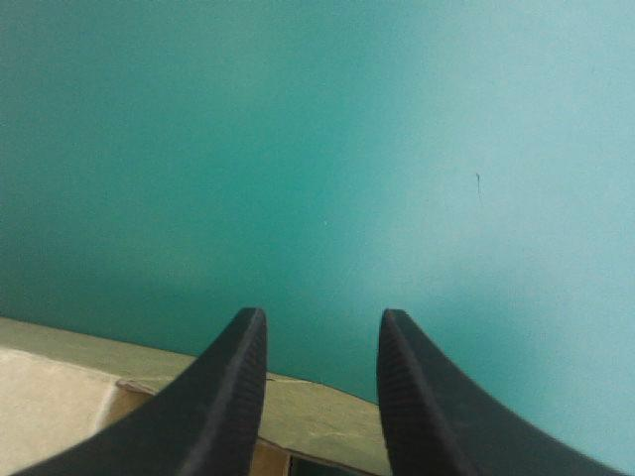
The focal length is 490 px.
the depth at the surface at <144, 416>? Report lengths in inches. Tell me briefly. Its depth is about 2.9 in.
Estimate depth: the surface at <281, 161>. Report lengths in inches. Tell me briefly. The surface at <281, 161> sits about 13.0 in away.
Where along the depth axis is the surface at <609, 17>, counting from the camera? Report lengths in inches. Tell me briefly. Roughly 10.9 in from the viewpoint.
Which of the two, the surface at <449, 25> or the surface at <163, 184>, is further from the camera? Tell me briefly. I'd go with the surface at <163, 184>.
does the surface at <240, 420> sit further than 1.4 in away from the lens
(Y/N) Y.
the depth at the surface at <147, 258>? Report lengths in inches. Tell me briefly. Roughly 13.8 in from the viewpoint.
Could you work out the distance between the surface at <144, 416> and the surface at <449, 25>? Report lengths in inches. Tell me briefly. That's roughly 11.8 in.
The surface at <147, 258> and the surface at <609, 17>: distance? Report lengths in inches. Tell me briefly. Close to 12.8 in.
